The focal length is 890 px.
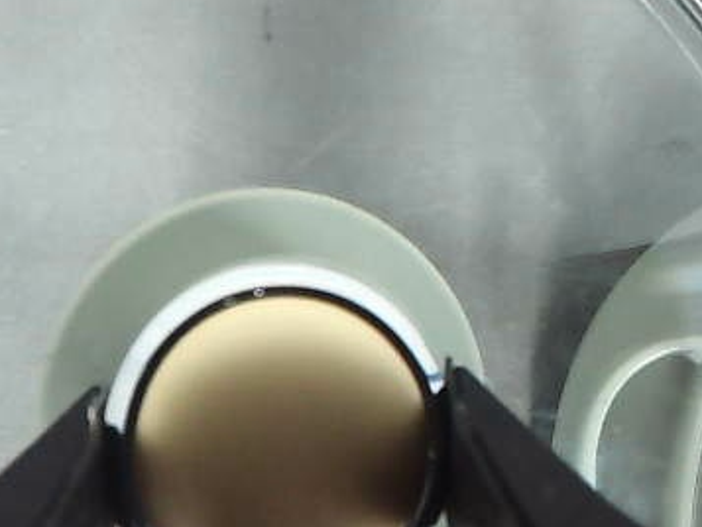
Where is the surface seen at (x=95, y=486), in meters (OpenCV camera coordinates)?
(-0.030, 0.026, 0.105)

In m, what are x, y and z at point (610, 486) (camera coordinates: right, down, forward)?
(0.083, 0.071, 0.301)

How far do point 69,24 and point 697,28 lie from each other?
26.7 cm

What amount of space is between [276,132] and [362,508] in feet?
0.903

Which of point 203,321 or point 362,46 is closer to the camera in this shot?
point 203,321

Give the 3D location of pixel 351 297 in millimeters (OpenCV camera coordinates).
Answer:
(0, 4, 117)

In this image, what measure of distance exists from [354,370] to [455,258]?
272 millimetres

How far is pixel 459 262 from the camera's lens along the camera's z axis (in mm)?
383

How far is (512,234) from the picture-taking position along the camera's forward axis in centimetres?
38.7

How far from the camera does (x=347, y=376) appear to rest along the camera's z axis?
115 mm

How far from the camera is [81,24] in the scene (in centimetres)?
36.5

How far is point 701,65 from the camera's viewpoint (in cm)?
18.5

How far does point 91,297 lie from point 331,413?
0.045 meters

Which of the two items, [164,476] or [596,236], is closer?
[164,476]

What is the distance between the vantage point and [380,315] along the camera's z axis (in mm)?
118

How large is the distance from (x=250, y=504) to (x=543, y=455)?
36 millimetres

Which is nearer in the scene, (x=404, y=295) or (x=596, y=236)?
(x=404, y=295)

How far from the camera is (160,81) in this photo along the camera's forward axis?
1.209 ft

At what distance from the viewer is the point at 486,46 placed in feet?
1.274

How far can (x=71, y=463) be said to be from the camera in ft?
0.329

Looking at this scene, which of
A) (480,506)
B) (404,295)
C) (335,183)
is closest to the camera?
(480,506)

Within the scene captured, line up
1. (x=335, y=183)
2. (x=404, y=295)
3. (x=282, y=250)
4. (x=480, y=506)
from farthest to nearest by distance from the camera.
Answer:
(x=335, y=183), (x=404, y=295), (x=282, y=250), (x=480, y=506)

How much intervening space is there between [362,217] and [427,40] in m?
0.241
